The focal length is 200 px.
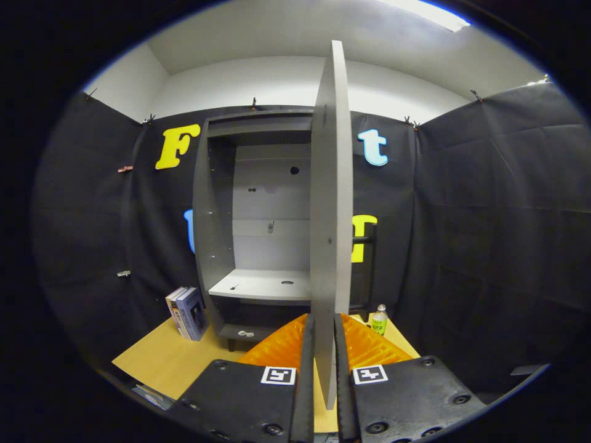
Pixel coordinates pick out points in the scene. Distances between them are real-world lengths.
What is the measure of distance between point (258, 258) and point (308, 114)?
65.6 cm

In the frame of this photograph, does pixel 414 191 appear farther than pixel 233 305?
Yes

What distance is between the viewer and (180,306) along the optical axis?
603 mm

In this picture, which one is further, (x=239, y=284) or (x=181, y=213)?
(x=181, y=213)

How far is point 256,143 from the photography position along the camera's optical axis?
761mm

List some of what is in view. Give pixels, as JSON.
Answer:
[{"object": "shoe cabinet door", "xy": [331, 184]}, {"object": "desk", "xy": [166, 360]}]

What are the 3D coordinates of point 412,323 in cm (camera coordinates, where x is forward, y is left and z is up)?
(96.7, -72.3, -75.4)

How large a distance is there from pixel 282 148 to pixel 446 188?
844 mm

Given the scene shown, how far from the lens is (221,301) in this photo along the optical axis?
641mm

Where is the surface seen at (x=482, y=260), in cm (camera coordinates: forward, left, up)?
(57.0, -78.9, -18.7)

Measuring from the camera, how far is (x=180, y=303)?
60.2 centimetres

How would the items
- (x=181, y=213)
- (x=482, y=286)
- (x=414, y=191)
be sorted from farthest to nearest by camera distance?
(x=414, y=191) > (x=181, y=213) > (x=482, y=286)

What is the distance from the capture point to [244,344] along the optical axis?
0.645 m

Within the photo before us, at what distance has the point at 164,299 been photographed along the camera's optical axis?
90.1cm

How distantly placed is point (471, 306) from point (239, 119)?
126.4cm

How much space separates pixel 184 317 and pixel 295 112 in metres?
0.899

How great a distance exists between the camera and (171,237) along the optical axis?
3.001ft

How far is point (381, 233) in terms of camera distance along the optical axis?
108.3cm
